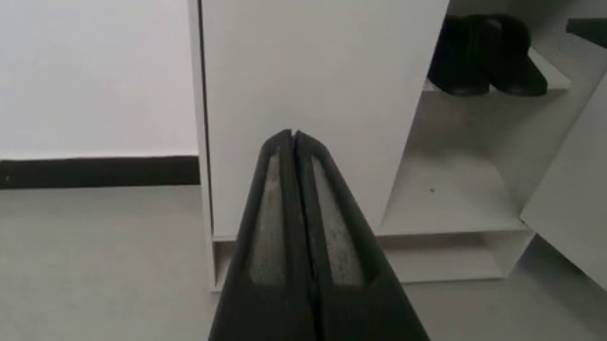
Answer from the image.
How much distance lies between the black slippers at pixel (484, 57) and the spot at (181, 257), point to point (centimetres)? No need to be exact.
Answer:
49cm
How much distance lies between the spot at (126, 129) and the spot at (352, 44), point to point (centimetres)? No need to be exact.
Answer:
42cm
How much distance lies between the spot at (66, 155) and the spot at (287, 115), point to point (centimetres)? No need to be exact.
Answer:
44cm
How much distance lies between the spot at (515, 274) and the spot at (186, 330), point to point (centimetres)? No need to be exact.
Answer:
51cm
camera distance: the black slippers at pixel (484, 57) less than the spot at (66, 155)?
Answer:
yep
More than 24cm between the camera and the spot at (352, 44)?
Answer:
yep
